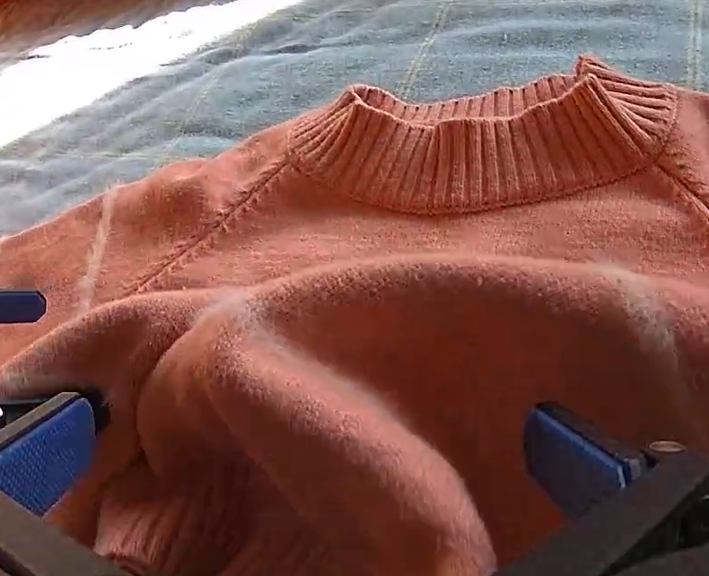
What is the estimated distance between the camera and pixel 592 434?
0.112m

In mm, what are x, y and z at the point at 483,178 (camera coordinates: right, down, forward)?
(55, -46, 279)

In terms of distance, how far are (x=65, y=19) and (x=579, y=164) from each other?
65.7 cm

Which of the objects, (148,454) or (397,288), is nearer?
(397,288)

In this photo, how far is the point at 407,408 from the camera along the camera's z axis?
0.541 feet

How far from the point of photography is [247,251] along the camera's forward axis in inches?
12.54

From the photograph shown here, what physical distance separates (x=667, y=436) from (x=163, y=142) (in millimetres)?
370

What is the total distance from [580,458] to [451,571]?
0.123 feet

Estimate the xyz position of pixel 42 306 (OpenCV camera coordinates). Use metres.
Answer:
(-0.164, 0.011, 0.327)

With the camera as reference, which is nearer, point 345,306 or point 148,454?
point 345,306

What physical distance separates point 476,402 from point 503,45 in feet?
0.823

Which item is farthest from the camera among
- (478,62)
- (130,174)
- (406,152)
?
(130,174)

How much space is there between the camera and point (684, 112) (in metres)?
0.258

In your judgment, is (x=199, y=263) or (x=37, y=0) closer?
(x=199, y=263)

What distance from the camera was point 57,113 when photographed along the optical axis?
0.534 m

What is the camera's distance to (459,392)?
0.168 meters

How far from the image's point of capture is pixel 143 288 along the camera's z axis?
33.0 centimetres

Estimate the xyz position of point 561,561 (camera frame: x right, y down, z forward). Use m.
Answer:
(0.023, 0.030, 0.066)

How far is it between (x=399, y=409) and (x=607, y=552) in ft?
0.321

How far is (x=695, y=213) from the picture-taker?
9.28 inches

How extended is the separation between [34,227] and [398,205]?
0.282 metres

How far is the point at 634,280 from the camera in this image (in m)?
0.160

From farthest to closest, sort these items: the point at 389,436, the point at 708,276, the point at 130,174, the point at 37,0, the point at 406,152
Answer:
the point at 37,0
the point at 130,174
the point at 406,152
the point at 708,276
the point at 389,436
